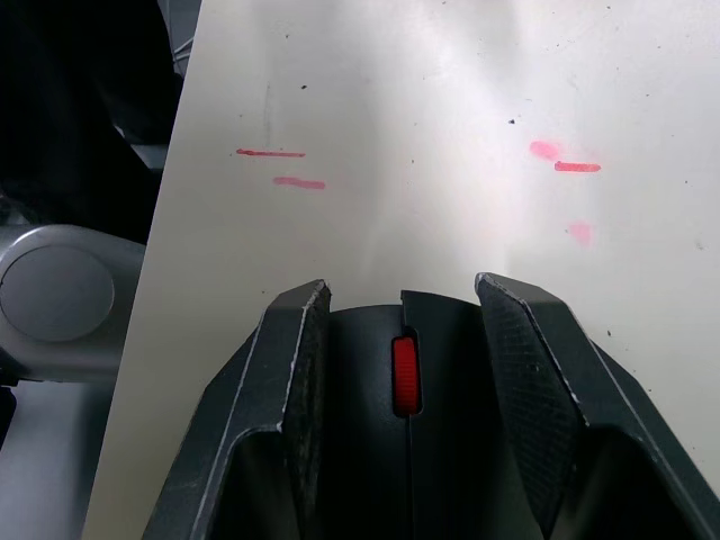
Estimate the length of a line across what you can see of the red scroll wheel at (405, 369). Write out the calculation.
Real size ≈ 1.6 cm
Edges: (404, 335), (407, 416)
Size in pixels = √((407 - 404)² + (416 - 335)²) = 81 px
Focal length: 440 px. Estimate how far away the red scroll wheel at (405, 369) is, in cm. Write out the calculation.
Depth = focal length × real size / size in pixels = 440 × 1.6 / 81 = 8.7 cm
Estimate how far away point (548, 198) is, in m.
0.127
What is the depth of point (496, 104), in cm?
13.9
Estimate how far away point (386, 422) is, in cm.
8.2
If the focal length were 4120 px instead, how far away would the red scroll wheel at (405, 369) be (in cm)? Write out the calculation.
Depth = focal length × real size / size in pixels = 4120 × 1.6 / 81 = 81.4 cm
